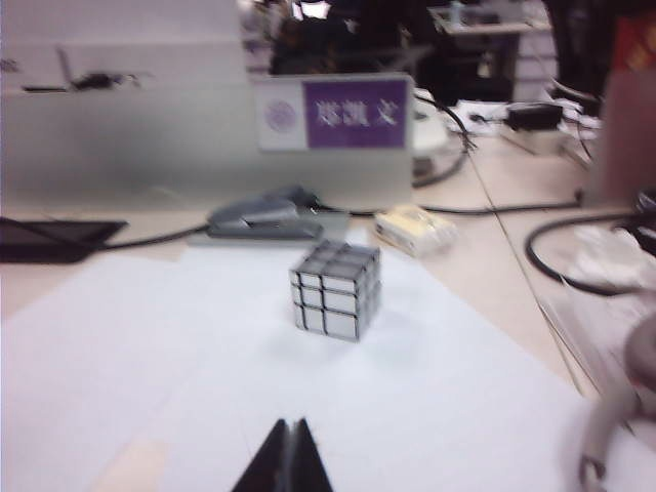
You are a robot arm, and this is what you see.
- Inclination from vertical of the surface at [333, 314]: 1 deg
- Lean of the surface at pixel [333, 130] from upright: 3 deg
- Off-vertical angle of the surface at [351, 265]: 88 deg
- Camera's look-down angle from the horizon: 28 deg
